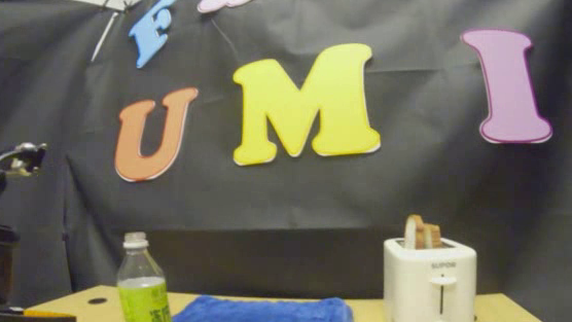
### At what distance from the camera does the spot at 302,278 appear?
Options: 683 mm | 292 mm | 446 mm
683 mm

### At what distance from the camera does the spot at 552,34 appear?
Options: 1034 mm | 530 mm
530 mm

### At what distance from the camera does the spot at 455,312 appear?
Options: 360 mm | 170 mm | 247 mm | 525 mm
360 mm

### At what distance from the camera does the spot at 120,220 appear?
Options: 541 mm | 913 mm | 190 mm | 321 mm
913 mm

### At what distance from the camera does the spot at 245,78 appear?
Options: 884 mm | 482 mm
884 mm

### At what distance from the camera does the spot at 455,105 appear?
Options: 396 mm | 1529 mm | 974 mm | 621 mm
621 mm

